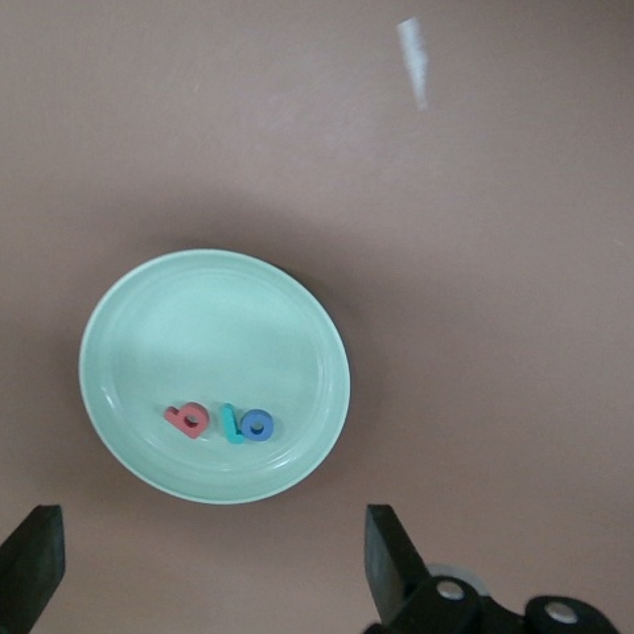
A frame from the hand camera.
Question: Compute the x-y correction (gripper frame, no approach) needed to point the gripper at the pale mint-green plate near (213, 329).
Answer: left by 1.6 cm; up by 3.8 cm

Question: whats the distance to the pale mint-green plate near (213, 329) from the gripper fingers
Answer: 22.2 cm

